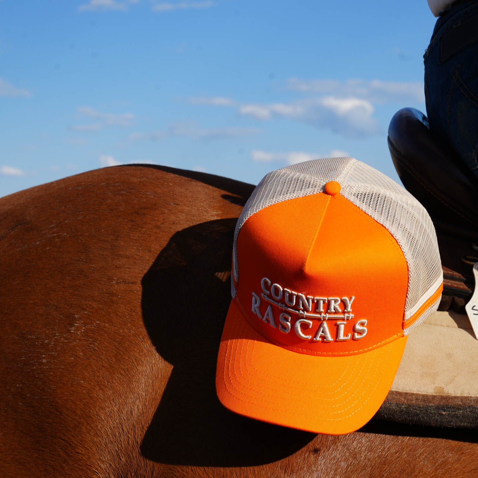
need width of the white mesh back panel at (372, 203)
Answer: about 7.0 inches
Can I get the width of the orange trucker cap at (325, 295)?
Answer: about 6.8 inches
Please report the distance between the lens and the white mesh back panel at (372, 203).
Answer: about 25.2 inches
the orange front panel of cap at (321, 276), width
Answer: about 6.4 inches
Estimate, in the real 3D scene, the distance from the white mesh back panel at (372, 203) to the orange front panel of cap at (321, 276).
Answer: about 3.3 inches
